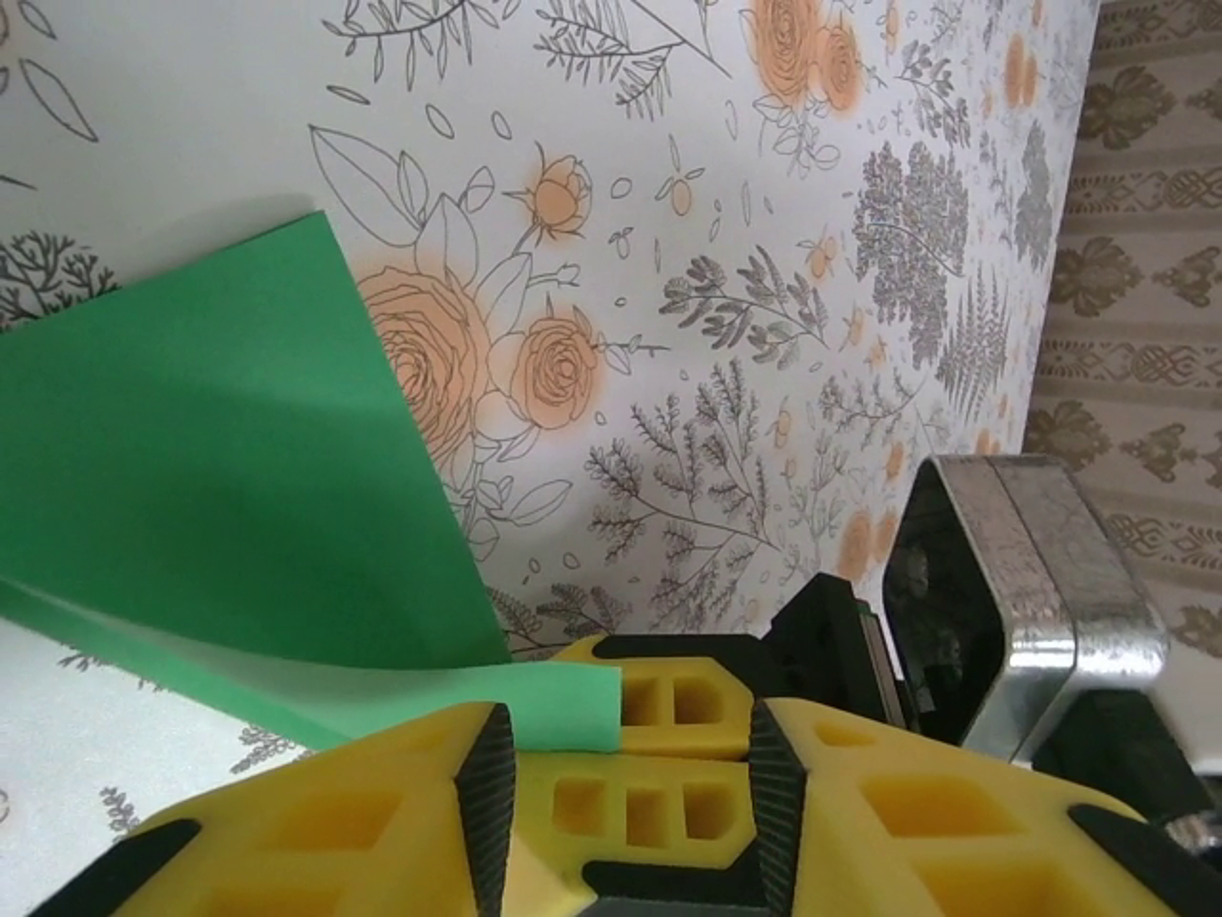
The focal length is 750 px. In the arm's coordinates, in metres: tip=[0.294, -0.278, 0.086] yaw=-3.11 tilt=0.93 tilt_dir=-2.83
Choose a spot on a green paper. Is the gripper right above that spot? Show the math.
Green paper: pixel (218, 478)
Spot straight below the gripper: (339, 605)
Offset right in the image: about -0.017 m
Offset up in the image: about 0.028 m
Image right, in the arm's axes = (cos(yaw), sin(yaw)) = (cos(-3.11), sin(-3.11)) = (-1.000, -0.032)
Image up, in the arm's axes = (-sin(yaw), cos(yaw)) = (0.032, -1.000)
Move = offset right * image right + offset up * image up = -0.017 * (-1.000, -0.032) + 0.028 * (0.032, -1.000) = (0.018, -0.027) m
Target = tip + move = (0.294, -0.278) + (0.018, -0.027) = (0.312, -0.305) m
Length of the move = sqrt(0.018^2 + (-0.027)^2) = 0.032 m
Lined up (within 0.02 m)? 0.032 >= 0.02, so no
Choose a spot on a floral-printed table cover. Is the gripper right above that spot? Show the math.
Floral-printed table cover: pixel (701, 262)
Spot straight below the gripper: (339, 605)
Offset right in the image: about 0.123 m
Offset up in the image: about 0.062 m
Image right, in the arm's axes = (cos(yaw), sin(yaw)) = (cos(-3.11), sin(-3.11)) = (-1.000, -0.032)
Image up, in the arm's axes = (-sin(yaw), cos(yaw)) = (0.032, -1.000)
Move = offset right * image right + offset up * image up = 0.123 * (-1.000, -0.032) + 0.062 * (0.032, -1.000) = (-0.121, -0.066) m
Target = tip + move = (0.294, -0.278) + (-0.121, -0.066) = (0.173, -0.344) m
Length of the move = sqrt((-0.121)^2 + (-0.066)^2) = 0.138 m
Lined up (within 0.02 m)? 0.138 >= 0.02, so no
